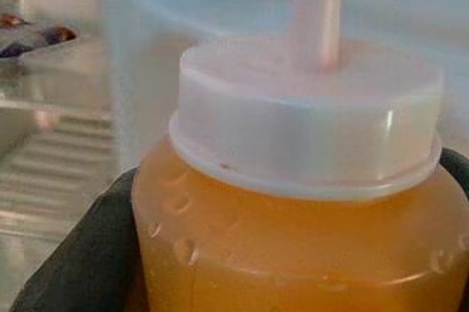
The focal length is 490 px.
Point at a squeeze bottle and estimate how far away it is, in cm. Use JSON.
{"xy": [337, 186], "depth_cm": 5.8}
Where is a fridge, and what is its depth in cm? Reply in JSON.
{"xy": [29, 146], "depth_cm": 70.3}
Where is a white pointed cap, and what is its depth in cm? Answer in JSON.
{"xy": [311, 114], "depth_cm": 5.4}
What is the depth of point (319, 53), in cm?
6.3
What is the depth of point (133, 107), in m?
0.213
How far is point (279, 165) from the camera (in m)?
0.058
